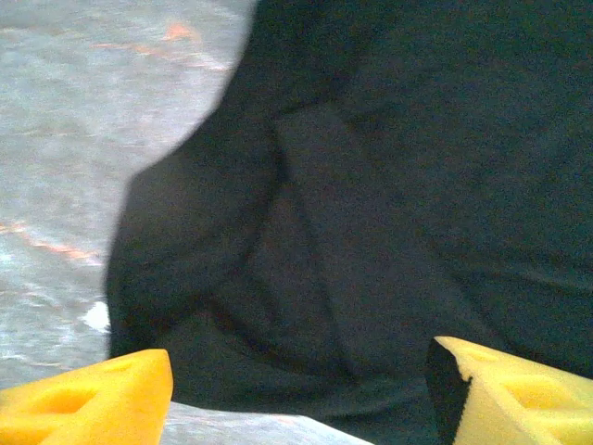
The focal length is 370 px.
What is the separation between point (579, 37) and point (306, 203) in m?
0.225

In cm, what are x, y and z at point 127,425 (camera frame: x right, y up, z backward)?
(-3.1, -3.8, -6.8)

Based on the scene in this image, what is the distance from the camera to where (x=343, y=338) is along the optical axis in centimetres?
24.7

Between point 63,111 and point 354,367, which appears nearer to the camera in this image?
point 63,111

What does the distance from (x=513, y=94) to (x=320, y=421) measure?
0.862 ft

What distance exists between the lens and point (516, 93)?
0.822 feet

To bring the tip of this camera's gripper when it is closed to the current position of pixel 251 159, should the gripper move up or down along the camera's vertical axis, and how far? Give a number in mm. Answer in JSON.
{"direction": "up", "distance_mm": 75}

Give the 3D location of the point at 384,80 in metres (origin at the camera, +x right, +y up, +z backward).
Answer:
(0.060, 0.094, -0.238)

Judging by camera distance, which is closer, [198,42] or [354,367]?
[198,42]

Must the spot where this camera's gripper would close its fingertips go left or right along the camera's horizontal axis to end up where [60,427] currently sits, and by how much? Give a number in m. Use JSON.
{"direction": "left", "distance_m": 0.037}

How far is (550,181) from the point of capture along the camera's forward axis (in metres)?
0.258

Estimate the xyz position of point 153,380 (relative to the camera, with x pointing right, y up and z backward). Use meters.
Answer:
(-0.031, -0.035, -0.081)

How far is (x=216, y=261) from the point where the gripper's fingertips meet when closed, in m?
0.148

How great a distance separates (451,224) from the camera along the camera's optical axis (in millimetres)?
251

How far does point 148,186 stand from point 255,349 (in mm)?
124

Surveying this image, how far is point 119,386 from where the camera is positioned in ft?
0.224

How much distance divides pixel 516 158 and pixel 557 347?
0.143m

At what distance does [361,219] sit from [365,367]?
0.335 ft

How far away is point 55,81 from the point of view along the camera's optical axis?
0.213 metres

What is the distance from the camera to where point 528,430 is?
5.8cm

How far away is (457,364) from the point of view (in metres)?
0.080

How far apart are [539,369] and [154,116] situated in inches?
8.72

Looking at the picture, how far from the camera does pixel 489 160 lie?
0.825ft

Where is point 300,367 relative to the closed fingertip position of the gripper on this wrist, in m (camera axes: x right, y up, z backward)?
(0.005, -0.062, -0.151)
